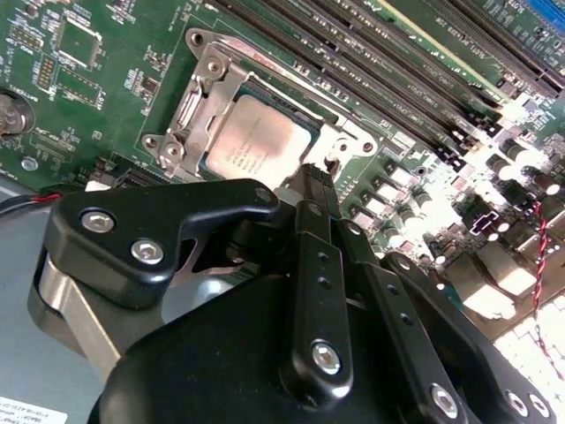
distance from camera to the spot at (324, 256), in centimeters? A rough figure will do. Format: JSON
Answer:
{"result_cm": 10}
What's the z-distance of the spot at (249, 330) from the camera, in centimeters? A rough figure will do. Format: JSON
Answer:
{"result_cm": 7}
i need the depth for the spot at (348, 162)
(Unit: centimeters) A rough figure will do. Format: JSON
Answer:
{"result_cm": 18}
